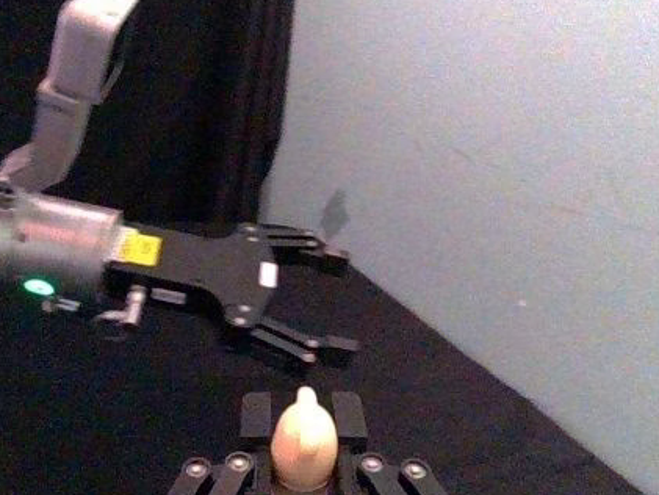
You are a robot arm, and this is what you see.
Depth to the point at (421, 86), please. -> Approximately 27.1 inches.
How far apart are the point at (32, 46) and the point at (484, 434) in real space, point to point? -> Approximately 29.7 inches.
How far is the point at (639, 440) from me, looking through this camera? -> Approximately 18.9 inches.
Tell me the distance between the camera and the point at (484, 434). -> Approximately 19.7 inches.
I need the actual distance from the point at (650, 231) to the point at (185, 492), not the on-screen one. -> Approximately 17.3 inches.
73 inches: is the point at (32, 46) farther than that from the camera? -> Nope.
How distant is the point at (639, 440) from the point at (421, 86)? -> Approximately 15.8 inches.
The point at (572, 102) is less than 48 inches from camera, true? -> Yep.
